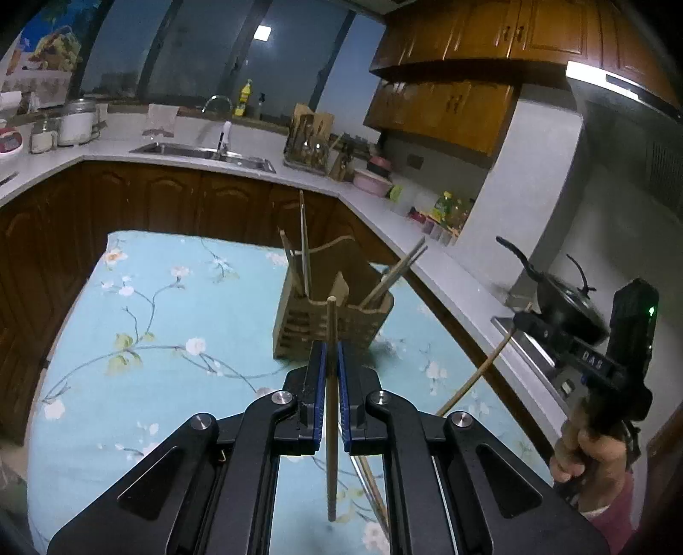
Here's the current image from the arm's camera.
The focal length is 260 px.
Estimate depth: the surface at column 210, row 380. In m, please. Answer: 0.29 meters
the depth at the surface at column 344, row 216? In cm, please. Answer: 119 centimeters
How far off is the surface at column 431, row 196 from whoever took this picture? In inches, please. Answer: 53 inches
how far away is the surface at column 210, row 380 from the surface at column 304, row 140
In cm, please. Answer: 142 centimeters
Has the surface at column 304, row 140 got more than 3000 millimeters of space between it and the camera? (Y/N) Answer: N
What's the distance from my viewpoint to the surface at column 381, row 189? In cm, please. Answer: 156 centimeters
